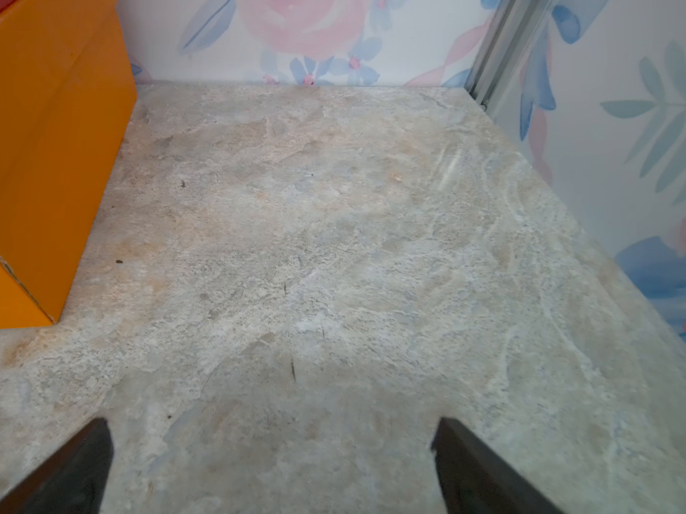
Let me know the depth of pixel (368, 450).
Answer:
0.160 meters
Is it pixel (538, 286) or pixel (301, 7) that's farther from the camera?
Answer:
pixel (301, 7)
I need to know which is nearer the camera, pixel (462, 383) or pixel (280, 226).
Answer:
pixel (462, 383)
Could you work out the distance between pixel (538, 286) and pixel (291, 57)?
Answer:
0.329 meters
I'd like the distance from the camera to pixel (291, 57).
Answer:
0.380 meters
How far into the scene is pixel (177, 252), counting from the camera?
Answer:
0.203 meters
Could you work out the distance between pixel (462, 383) and pixel (177, 252)?
Answer:
0.181 meters
